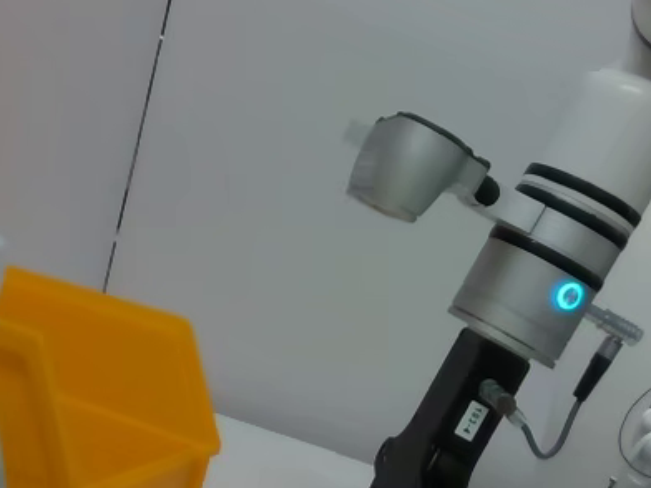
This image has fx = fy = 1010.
Camera distance of the point at (266, 45)? Round it. Use a full sentence. The point at (266, 45) is at a depth of 0.88 meters.
How much distance separates the camera from the point at (67, 201)? Round it. Use a full sentence. Looking through the camera, the point at (67, 201) is about 0.81 meters away.
Depth reading at the point at (176, 166)? Round it. Use a full sentence. Looking through the camera, the point at (176, 166) is about 0.90 meters away.
Tell me the distance from the viewpoint to the point at (221, 357). Round it. Use a full sentence. The camera's distance to the point at (221, 357) comes out to 0.89 meters.
From where the camera sits, does the point at (598, 214) lie nearer than the point at (108, 93)? Write 1 for yes and 0 for no. 1
Range to the point at (527, 399)? Round it. Use a full sentence. The depth of the point at (527, 399) is 0.85 meters.
How far are the point at (67, 201) and the point at (108, 93) from each other? Round it. Use a full sentence. The point at (108, 93) lies at a distance from the point at (67, 201) of about 0.10 meters.
